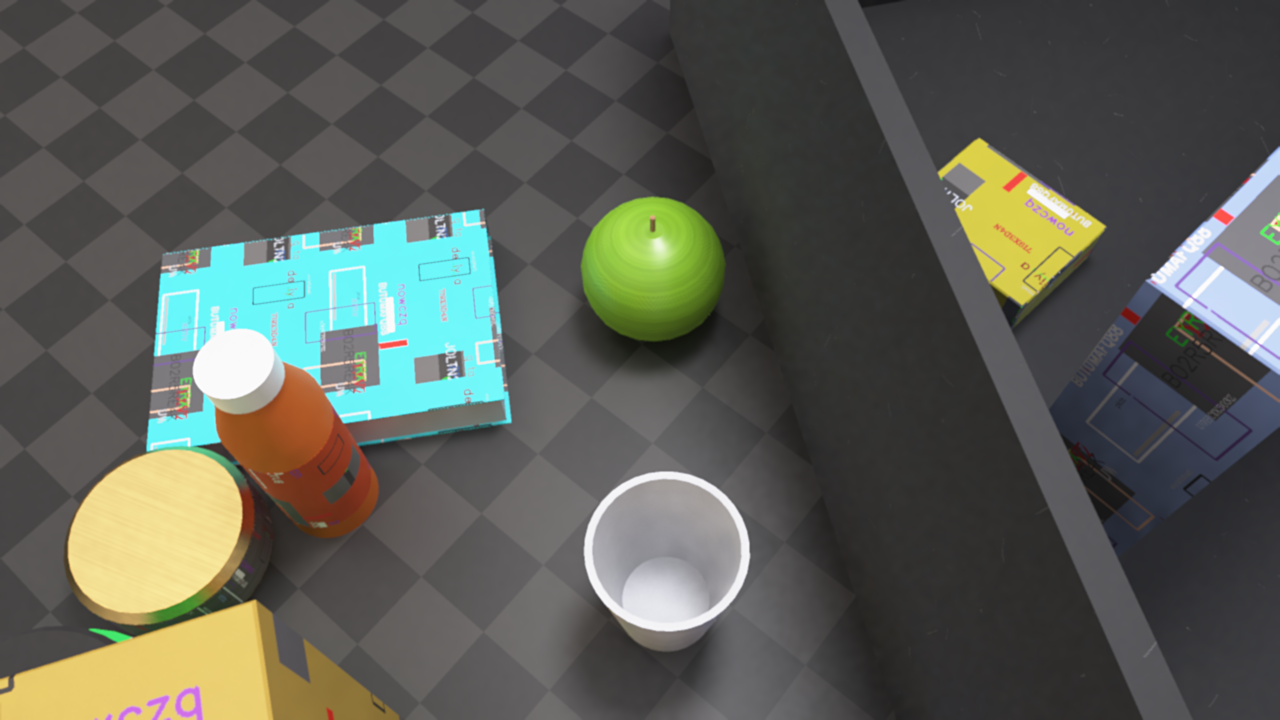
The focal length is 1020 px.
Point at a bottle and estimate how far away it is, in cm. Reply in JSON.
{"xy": [286, 434], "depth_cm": 40.7}
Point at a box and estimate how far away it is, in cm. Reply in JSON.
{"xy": [1017, 227], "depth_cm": 53.7}
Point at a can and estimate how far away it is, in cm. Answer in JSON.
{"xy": [168, 540], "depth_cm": 45.7}
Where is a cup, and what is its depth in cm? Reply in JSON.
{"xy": [666, 557], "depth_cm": 48.1}
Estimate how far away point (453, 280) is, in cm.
53.1
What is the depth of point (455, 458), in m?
0.51
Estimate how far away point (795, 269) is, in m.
0.46
